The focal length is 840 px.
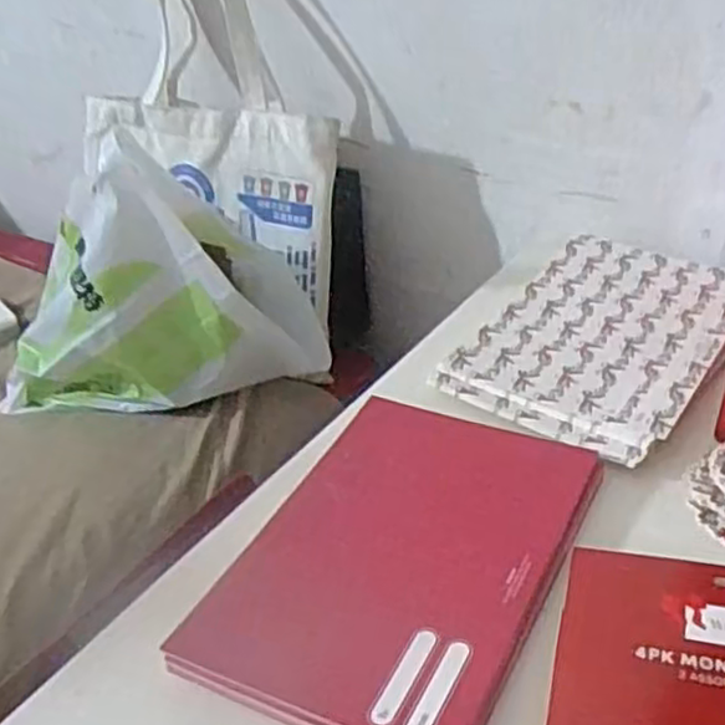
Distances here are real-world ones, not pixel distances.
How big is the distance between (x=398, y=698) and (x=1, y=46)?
113.6 centimetres

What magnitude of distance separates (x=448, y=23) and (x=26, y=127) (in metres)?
0.696

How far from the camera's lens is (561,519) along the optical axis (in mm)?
517

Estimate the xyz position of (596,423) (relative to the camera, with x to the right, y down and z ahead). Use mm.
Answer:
(167, 45, 589)

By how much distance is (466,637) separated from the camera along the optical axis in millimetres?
444

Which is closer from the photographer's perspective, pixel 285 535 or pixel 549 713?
pixel 549 713

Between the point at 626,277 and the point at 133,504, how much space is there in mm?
484

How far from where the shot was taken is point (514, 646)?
0.440 m

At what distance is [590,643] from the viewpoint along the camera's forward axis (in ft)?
1.434

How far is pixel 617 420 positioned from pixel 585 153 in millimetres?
353

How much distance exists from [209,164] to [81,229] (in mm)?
188

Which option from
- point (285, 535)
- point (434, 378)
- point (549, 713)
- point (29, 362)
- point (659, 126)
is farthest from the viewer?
point (29, 362)

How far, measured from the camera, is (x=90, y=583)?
2.267 feet

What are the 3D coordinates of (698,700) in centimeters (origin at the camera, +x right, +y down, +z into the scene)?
(17.3, 17.4, 40.3)

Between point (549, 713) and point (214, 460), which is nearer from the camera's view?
point (549, 713)

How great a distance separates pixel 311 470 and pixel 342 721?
0.203 metres

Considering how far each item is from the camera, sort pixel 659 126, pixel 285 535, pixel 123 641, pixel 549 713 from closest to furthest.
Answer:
pixel 549 713, pixel 123 641, pixel 285 535, pixel 659 126

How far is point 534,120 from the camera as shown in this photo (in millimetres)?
860

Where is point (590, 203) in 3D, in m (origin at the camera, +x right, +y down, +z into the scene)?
(0.227, -0.153, 0.857)

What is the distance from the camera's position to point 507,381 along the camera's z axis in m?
0.634

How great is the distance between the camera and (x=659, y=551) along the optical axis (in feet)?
1.643

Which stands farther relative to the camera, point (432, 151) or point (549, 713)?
point (432, 151)

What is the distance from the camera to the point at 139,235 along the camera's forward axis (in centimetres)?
77.0
